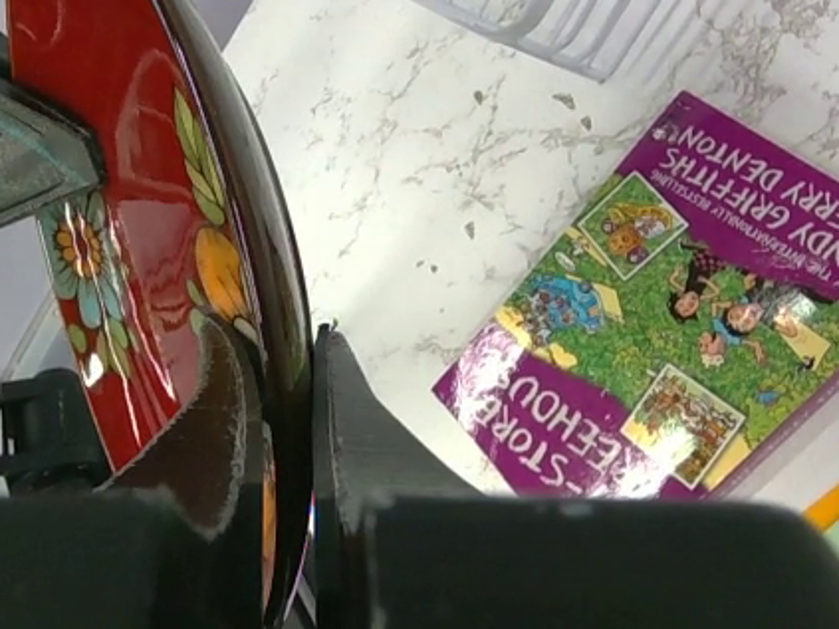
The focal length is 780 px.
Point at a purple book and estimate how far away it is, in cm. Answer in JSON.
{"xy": [722, 284], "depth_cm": 32.8}
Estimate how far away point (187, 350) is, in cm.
18.0
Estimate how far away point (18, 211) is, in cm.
21.0
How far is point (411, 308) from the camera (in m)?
0.483
